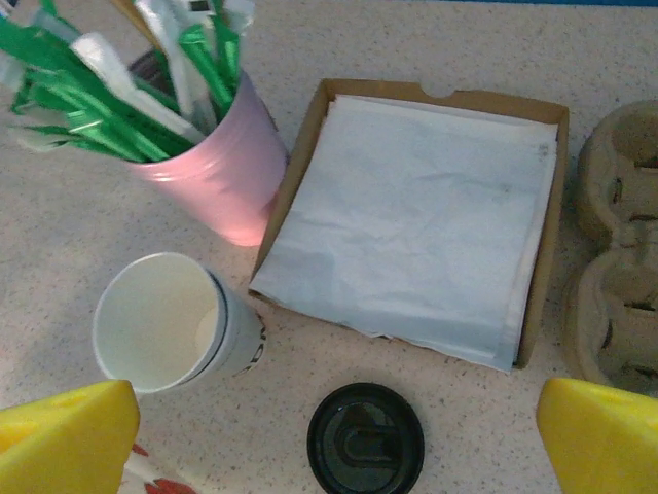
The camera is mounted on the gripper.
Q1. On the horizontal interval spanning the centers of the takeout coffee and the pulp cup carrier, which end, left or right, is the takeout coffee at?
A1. left

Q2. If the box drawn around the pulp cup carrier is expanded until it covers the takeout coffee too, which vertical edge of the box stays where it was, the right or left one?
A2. right

